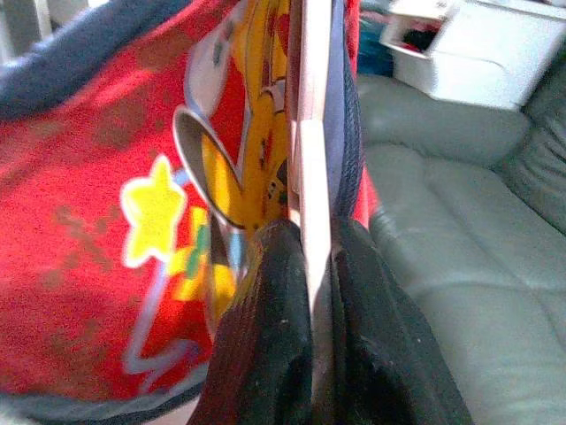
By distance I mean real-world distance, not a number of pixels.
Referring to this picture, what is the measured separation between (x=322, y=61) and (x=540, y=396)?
59.9 centimetres

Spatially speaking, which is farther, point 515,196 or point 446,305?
point 515,196

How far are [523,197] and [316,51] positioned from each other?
1052 millimetres

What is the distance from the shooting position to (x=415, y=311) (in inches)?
2.55

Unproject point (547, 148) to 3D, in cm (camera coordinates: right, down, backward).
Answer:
(68.5, -15.9, -93.0)

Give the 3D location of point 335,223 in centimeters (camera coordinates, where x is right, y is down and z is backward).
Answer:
(1.2, 0.3, -8.2)

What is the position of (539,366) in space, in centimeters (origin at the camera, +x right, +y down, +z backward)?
(37.2, 22.9, -52.5)

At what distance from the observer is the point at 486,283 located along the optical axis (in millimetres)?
653

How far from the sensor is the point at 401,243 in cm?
74.8

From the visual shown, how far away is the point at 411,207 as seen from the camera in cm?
81.3

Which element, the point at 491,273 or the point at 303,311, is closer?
the point at 303,311

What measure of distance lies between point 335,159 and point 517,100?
118.6 cm

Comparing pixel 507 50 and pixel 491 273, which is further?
pixel 507 50

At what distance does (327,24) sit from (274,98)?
0.07 meters

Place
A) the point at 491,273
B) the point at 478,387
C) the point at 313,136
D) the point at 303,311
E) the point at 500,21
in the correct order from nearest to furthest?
the point at 303,311
the point at 313,136
the point at 478,387
the point at 491,273
the point at 500,21

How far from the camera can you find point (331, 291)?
0.07 m

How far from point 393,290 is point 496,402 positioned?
0.56 meters

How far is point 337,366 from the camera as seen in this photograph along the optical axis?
0.07 m

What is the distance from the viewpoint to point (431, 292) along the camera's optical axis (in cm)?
63.6

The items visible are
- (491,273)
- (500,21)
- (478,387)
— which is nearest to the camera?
(478,387)

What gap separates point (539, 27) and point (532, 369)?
2.836 ft

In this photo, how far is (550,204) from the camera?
34.87 inches

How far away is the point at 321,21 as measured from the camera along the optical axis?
0.261 ft
